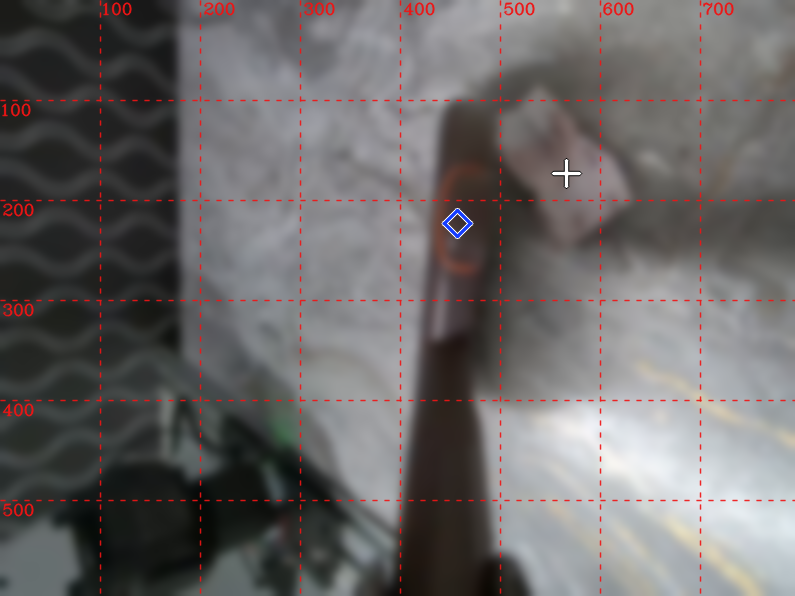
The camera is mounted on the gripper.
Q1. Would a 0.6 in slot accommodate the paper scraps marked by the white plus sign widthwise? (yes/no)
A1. No

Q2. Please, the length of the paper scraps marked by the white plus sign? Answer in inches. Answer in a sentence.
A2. Physically, the paper scraps marked by the white plus sign is about 2.8 in in length.

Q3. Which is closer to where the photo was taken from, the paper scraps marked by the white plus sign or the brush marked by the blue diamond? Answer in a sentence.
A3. Comparing the paper scraps marked by the white plus sign and the brush marked by the blue diamond, the smaller distance from the camera belongs to the brush.

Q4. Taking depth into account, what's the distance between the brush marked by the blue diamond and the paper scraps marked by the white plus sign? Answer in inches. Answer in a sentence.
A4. As the crow flies, the brush marked by the blue diamond to the paper scraps marked by the white plus sign is 3.3 in.

